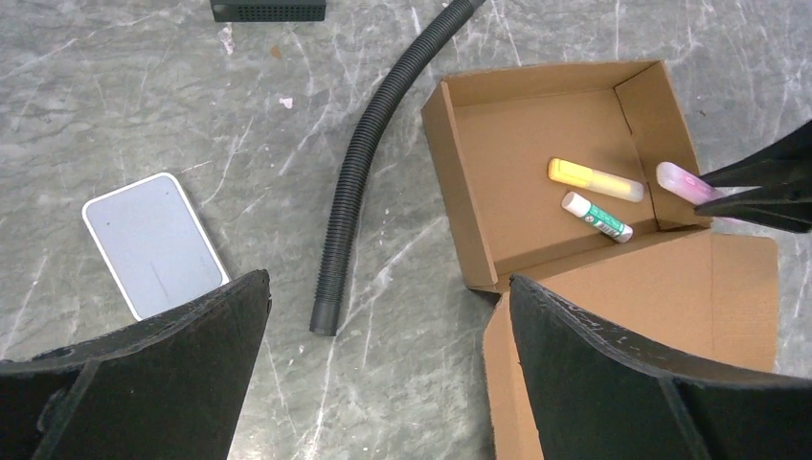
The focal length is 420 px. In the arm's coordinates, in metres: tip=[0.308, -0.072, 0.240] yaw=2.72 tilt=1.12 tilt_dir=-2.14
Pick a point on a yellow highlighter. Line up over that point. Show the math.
Yellow highlighter: pixel (568, 172)
Spot straight below the gripper: (326, 303)
Gap right in the image ≈ 0.241 m
Gap up in the image ≈ 0.140 m
Image right, in the arm's axes = (cos(yaw), sin(yaw)) = (cos(2.72), sin(2.72)) = (-0.912, 0.409)
Image up, in the arm's axes = (-sin(yaw), cos(yaw)) = (-0.409, -0.912)
Move = gap right × image right + gap up × image up = 0.241 × (-0.912, 0.409) + 0.140 × (-0.409, -0.912) = (-0.277, -0.029) m
New position = tip + move = (0.308, -0.072) + (-0.277, -0.029) = (0.031, -0.101) m
Length of the move = √((-0.277)² + (-0.029)²) = 0.279 m
Lined up to begin with (within 0.02 m)? 0.279 ≥ 0.02, so no
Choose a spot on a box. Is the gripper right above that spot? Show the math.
Box: pixel (684, 283)
Spot straight below the gripper: (326, 303)
Gap right in the image ≈ 0.352 m
Gap up in the image ≈ 0.026 m
Image right, in the arm's axes = (cos(yaw), sin(yaw)) = (cos(2.72), sin(2.72)) = (-0.912, 0.409)
Image up, in the arm's axes = (-sin(yaw), cos(yaw)) = (-0.409, -0.912)
Move = gap right × image right + gap up × image up = 0.352 × (-0.912, 0.409) + 0.026 × (-0.409, -0.912) = (-0.332, 0.120) m
New position = tip + move = (0.308, -0.072) + (-0.332, 0.120) = (-0.024, 0.048) m
Length of the move = √((-0.332)² + 0.120²) = 0.353 m
Lined up (within 0.02 m)? 0.353 ≥ 0.02, so no
